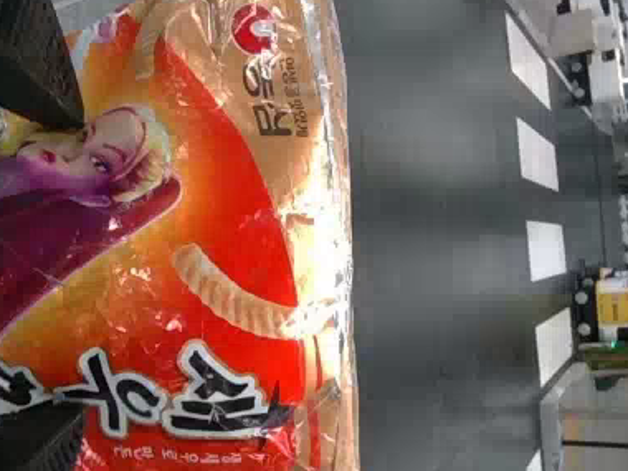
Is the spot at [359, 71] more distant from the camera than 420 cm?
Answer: no
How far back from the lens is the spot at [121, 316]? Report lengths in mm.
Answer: Maybe 169 mm.
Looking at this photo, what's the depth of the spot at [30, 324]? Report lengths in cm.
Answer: I'd estimate 17 cm.
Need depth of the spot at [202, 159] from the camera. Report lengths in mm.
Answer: The camera is 172 mm from the spot at [202, 159].
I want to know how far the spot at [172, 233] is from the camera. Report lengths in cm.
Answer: 17 cm from the camera.
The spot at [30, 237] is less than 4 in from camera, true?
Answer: no
